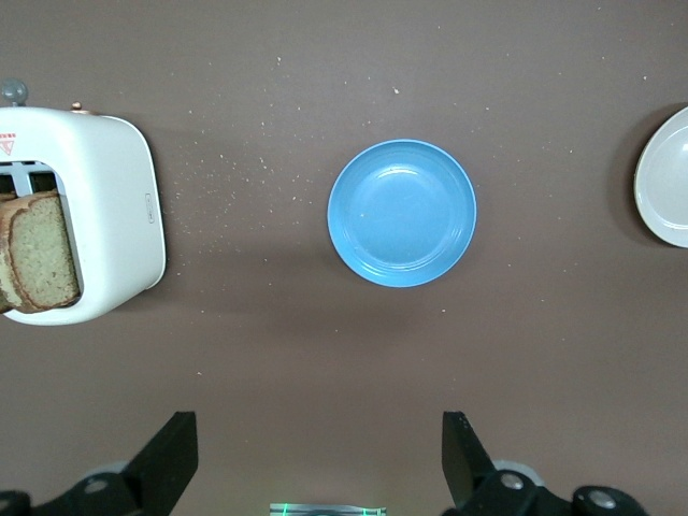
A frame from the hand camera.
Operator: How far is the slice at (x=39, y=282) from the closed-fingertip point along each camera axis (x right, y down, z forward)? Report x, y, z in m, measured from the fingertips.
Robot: (-0.274, -0.044, 0.217)
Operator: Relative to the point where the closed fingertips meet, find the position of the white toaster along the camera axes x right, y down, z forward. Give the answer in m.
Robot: (-0.248, -0.171, 0.257)
